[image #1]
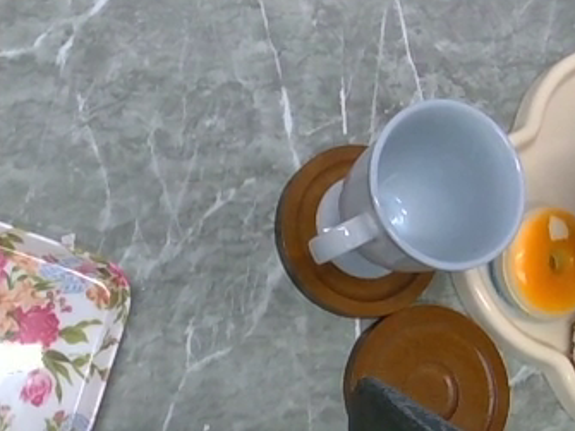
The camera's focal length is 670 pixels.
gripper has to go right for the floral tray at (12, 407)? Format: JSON {"result": false}
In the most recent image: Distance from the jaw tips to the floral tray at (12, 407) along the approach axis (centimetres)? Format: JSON {"result_cm": 11.1}
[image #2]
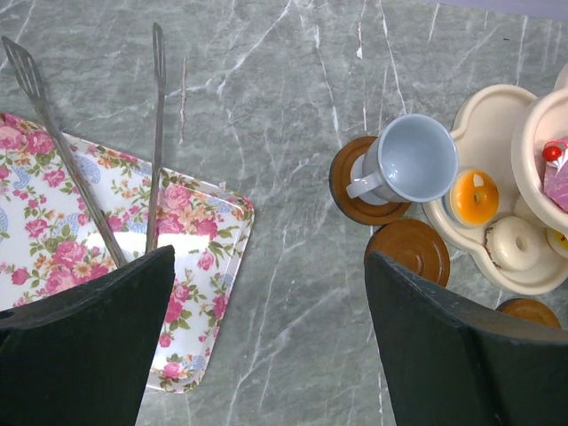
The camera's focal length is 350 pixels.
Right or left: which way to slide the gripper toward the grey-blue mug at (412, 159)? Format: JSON {"result": "right"}
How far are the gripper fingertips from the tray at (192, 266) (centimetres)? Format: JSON {"result_cm": 24.3}
